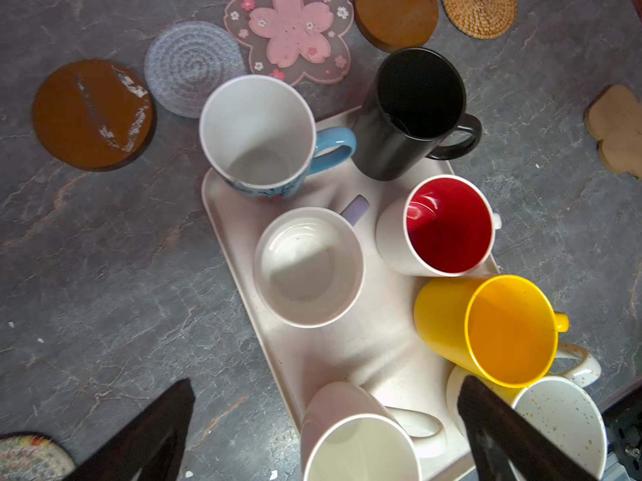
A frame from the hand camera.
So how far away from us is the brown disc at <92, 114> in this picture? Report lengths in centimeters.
That's 27.6 cm.

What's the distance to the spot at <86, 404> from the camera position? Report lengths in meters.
It's roughly 0.257 m from the lens.

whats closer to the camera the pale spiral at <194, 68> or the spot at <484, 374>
I'd say the spot at <484, 374>.

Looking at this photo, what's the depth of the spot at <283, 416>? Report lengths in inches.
The depth is 10.8 in.

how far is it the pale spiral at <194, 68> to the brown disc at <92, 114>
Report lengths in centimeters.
Best guess: 11.1 cm.

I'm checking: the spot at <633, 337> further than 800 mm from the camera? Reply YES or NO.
NO

